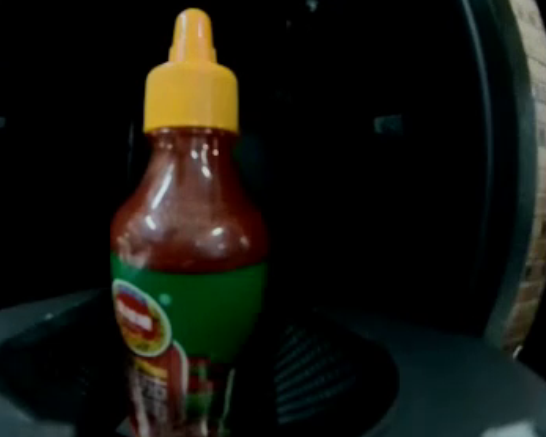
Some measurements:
Q1. Tell me the distance between point <143, 279> and the dark open fridge @ <375, 101>.
A1. about 5.8 in

Q2. In terms of depth, which comes first from the camera: the dark open fridge @ <375, 101> or the bottle @ <189, 258>?
A2. the bottle

Q3. Tell me the distance from the viewpoint to point <143, 376>.
A3. about 2.5 in

Q4. Please verify whether the lens is less than 1.2 in from point <238, 277>. (yes/no)
A4. no

Q5. how far between the bottle @ <189, 258> and point <143, 376>
A5. about 1.9 in

